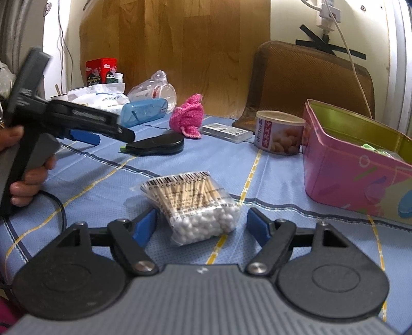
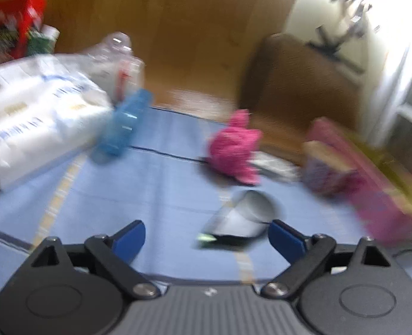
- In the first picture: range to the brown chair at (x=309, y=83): 417mm
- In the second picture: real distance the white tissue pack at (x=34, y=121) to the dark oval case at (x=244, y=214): 213mm
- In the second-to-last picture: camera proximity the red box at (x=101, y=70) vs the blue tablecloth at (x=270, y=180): the blue tablecloth
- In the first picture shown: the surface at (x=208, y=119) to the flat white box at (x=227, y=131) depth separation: 121mm
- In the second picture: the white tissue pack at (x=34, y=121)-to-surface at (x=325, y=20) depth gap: 258mm
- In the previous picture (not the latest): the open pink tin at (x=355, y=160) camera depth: 140mm
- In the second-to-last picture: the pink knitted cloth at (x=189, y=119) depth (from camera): 333mm
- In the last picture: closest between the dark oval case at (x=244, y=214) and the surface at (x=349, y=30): the dark oval case at (x=244, y=214)
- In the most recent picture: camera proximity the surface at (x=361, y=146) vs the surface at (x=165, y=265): the surface at (x=165, y=265)
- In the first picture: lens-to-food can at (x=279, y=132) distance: 271mm
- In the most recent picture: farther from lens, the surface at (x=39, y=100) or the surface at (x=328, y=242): the surface at (x=39, y=100)
